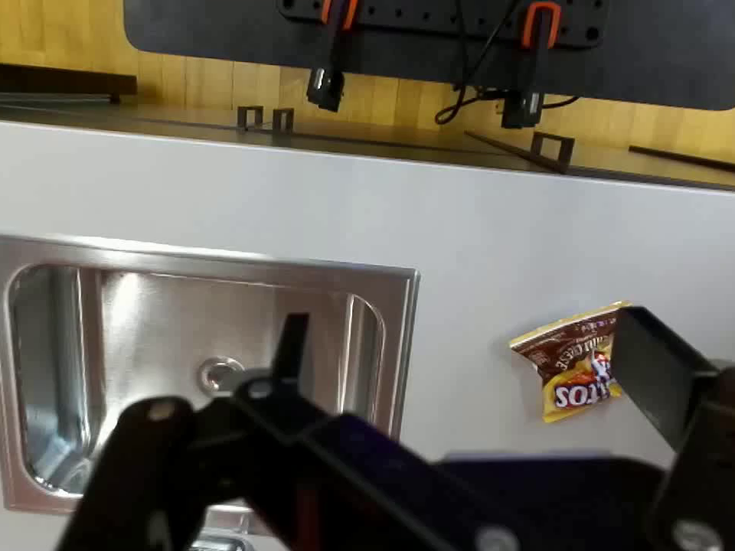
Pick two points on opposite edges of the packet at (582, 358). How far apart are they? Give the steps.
Physical size ≈ 9.9 cm
Endpoints: (567, 318), (599, 402)
Apparent size = sqrt((599 - 567)^2 + (402 - 318)^2) = 90 px
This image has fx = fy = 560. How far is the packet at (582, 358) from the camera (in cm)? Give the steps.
Distance from the camera = focal length * physical size / apparent size = 560 * 9.9 / 90 = 61.6 cm
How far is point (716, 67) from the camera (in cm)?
52.9
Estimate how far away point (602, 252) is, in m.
0.586
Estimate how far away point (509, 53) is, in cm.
53.0
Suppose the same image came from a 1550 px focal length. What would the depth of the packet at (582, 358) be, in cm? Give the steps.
Distance from the camera = focal length * physical size / apparent size = 1550 * 9.9 / 90 = 170.5 cm
